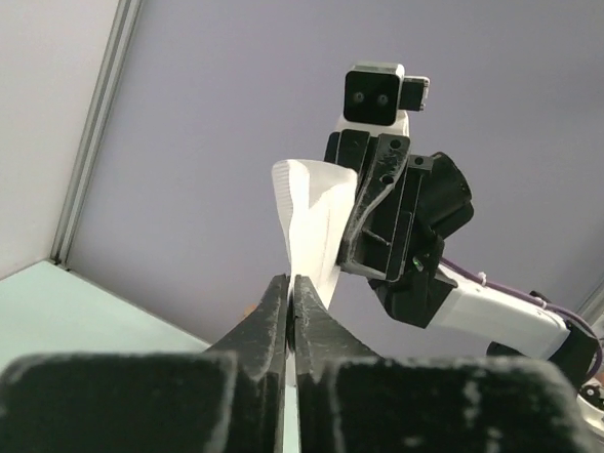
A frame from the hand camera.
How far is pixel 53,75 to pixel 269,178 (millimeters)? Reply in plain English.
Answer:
roughly 406 mm
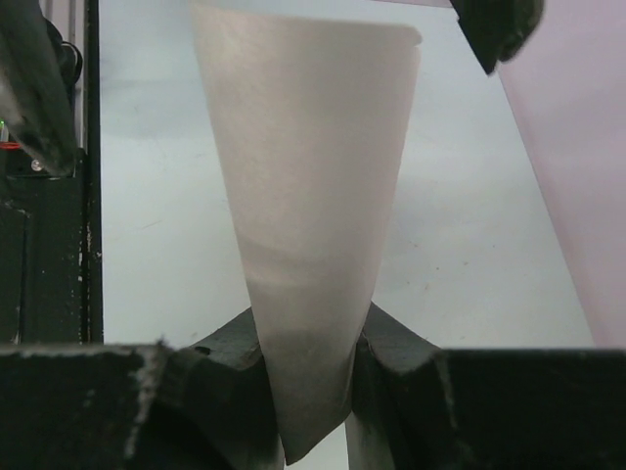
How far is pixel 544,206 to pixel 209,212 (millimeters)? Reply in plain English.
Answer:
roughly 562 mm
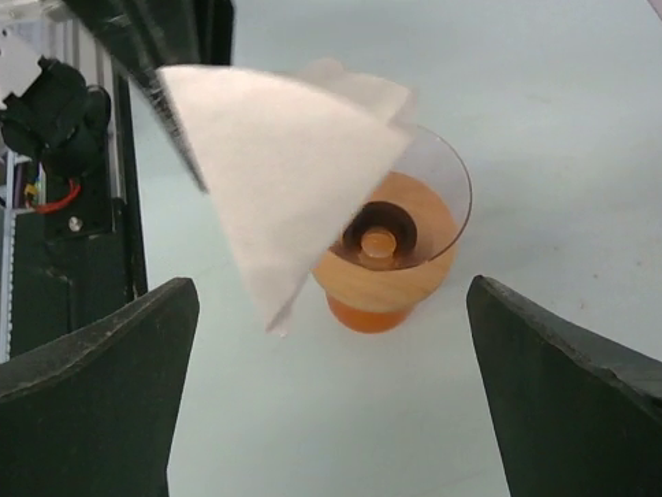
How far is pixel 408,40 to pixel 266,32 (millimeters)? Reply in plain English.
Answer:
roughly 189 mm
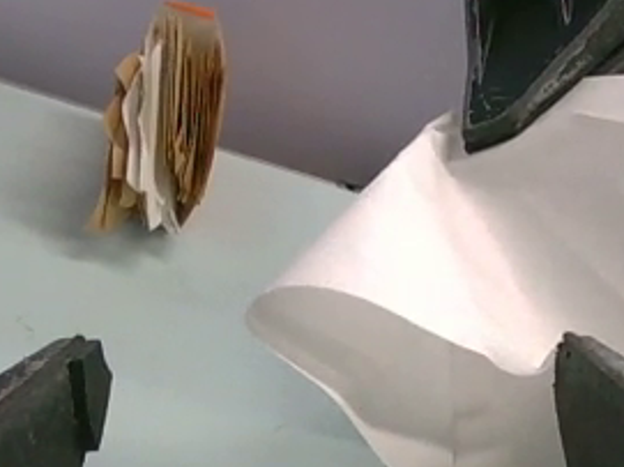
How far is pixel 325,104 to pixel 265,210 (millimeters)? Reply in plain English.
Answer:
roughly 139 mm
